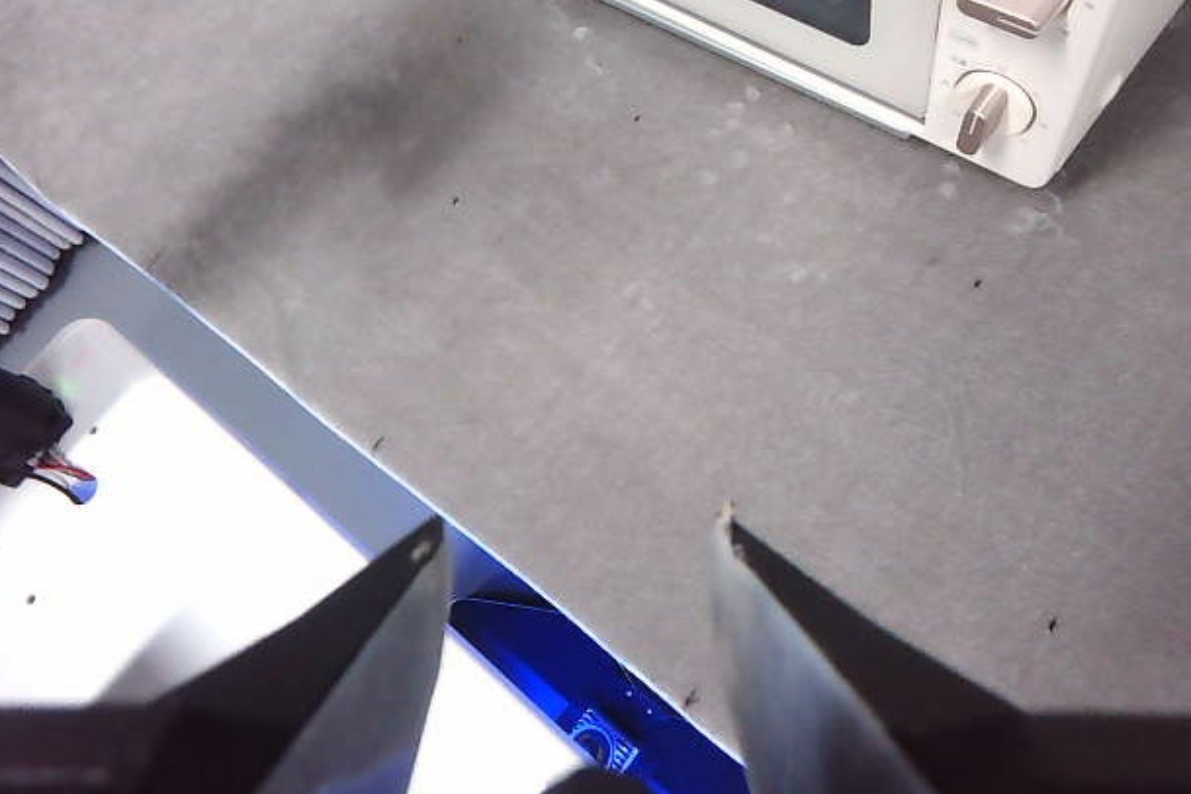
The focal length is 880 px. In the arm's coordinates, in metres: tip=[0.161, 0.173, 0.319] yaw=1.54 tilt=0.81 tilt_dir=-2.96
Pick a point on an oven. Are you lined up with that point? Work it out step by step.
Oven: at (916, 20)
Going straight down, the gripper lands at: (717, 691)
Offset right in the image ~ 0.108 m
Offset up in the image ~ 0.265 m
Image right, in the arm's axes = (cos(yaw), sin(yaw)) = (cos(1.54), sin(1.54)) = (0.031, 1.000)
Image up, in the arm's axes = (-sin(yaw), cos(yaw)) = (-1.000, 0.031)
Move = offset right * image right + offset up * image up = 0.108 * (0.031, 1.000) + 0.265 * (-1.000, 0.031) = (-0.262, 0.116) m
Target = tip + move = (0.161, 0.173) + (-0.262, 0.116) = (-0.101, 0.289) m
Length of the move = sqrt((-0.262)**2 + 0.116**2) = 0.287 m
Lined up (within 0.02 m)? 0.287 >= 0.02, so no
